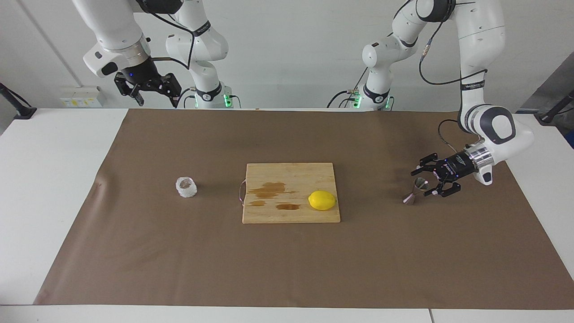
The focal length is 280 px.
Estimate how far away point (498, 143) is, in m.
0.807
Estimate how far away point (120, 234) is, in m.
0.901
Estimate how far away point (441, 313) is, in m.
0.776
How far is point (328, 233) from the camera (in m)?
0.912
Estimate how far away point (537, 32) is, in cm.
161.8
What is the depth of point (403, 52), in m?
1.121
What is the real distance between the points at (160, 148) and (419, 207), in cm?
101.1
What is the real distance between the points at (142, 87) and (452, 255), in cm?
102.7
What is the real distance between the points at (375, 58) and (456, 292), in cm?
86.1
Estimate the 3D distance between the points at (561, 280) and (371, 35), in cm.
139.4
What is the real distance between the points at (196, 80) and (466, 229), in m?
1.206
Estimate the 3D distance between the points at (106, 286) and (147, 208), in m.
0.256
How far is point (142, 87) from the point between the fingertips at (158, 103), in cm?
7.8
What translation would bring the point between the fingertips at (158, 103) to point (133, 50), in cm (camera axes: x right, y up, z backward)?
3.8, 7.0, 19.2
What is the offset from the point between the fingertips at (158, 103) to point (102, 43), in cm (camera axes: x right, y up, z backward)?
-1.0, 7.4, 21.8
